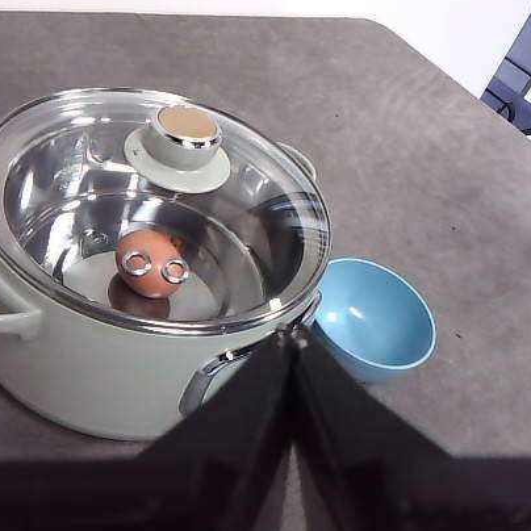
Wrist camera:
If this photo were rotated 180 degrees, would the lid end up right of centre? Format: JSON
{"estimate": "yes"}

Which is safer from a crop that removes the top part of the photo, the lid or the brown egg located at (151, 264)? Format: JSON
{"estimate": "the brown egg"}

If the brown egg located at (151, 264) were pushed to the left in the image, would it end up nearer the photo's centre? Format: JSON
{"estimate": "no"}

